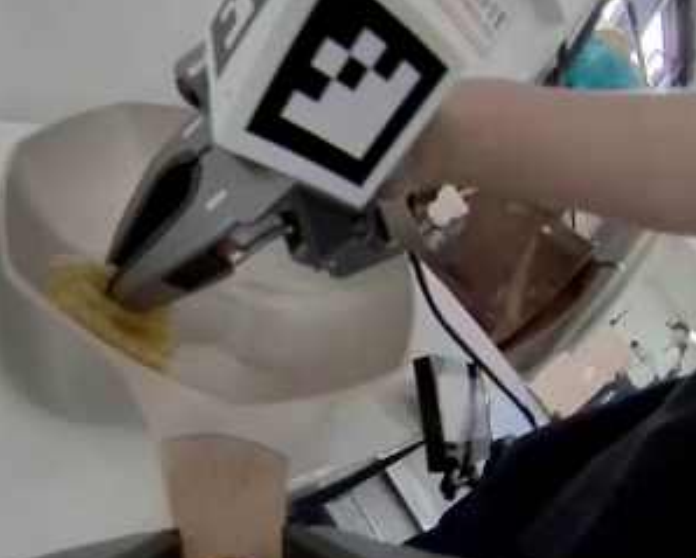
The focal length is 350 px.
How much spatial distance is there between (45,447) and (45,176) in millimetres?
193

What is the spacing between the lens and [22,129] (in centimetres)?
25.7

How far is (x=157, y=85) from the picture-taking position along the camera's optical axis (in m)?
0.36

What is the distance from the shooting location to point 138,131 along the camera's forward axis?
282 mm

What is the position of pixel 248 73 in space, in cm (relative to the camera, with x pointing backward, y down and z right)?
(-9.4, -5.8, -2.4)

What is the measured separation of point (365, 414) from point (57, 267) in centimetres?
23.9

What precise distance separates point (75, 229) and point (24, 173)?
0.194ft

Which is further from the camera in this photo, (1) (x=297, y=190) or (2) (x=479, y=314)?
(2) (x=479, y=314)

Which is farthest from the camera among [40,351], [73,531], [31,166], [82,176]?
[82,176]

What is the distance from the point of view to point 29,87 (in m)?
0.27

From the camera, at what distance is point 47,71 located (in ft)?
0.89

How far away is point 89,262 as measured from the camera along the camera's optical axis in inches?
6.23

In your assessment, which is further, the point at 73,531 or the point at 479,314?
the point at 479,314

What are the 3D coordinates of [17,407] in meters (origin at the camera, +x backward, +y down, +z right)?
(-0.104, 0.052, -0.145)

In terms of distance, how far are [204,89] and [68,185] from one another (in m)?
0.16

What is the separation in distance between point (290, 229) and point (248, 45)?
85 mm

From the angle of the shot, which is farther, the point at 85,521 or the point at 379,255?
the point at 379,255

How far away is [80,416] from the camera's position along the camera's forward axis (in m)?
0.12

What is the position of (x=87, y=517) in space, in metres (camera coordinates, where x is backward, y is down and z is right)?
(-0.093, 0.094, -0.099)

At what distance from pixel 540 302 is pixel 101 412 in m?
0.73

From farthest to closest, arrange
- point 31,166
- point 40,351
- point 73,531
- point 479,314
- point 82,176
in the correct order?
point 479,314, point 82,176, point 31,166, point 40,351, point 73,531

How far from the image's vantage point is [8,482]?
3.06 inches

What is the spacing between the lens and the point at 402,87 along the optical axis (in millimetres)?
120
